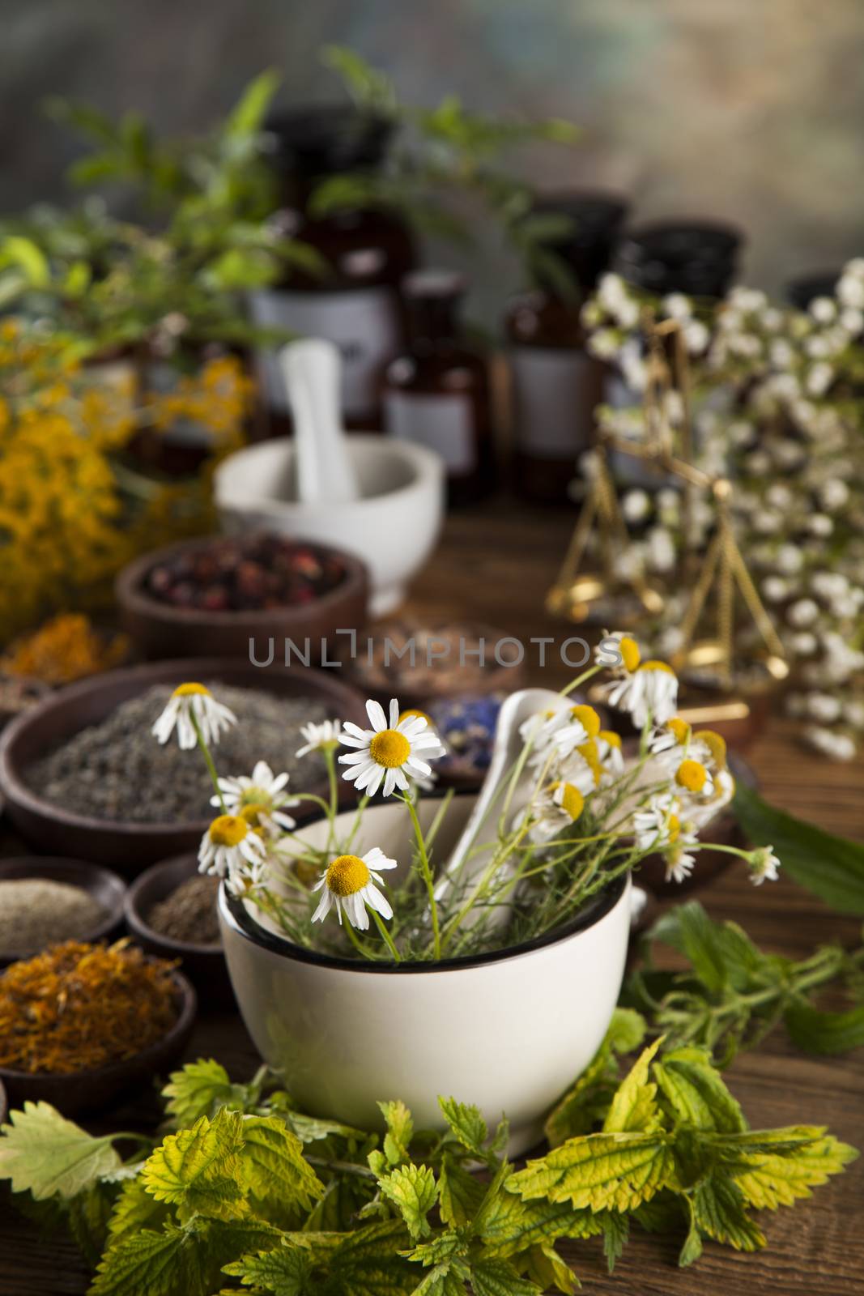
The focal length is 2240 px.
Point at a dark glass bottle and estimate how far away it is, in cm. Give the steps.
Location: (343, 252)
Endpoints: (330, 107), (349, 425)
Size in pixels = sqrt((349 - 330)^2 + (425 - 107)^2) = 319 px
Actual size ≈ 15.7 cm
Distance = focal length * actual size / size in pixels = 2240 * 15.7 / 319 = 110.2 cm
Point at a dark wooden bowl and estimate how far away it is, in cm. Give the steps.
Location: (239, 628)
Endpoints: (122, 615), (365, 615)
Size in pixels = 365 - 122 = 243 px
Actual size ≈ 9.6 cm
Distance = focal length * actual size / size in pixels = 2240 * 9.6 / 243 = 88.5 cm
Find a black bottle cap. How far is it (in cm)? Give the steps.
Location: (680, 257)
Endpoints: (615, 257), (736, 257)
Size in pixels = 736 - 615 = 121 px
Actual size ≈ 5.2 cm
Distance = focal length * actual size / size in pixels = 2240 * 5.2 / 121 = 96.3 cm
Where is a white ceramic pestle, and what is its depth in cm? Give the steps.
Location: (498, 792)
Endpoints: (461, 901), (537, 688)
Size in pixels = sqrt((537 - 461)^2 + (901 - 688)^2) = 226 px
Actual size ≈ 6.9 cm
Distance = focal length * actual size / size in pixels = 2240 * 6.9 / 226 = 68.4 cm
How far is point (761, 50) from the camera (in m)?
1.151
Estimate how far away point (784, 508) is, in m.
0.910
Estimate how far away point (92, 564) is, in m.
0.984
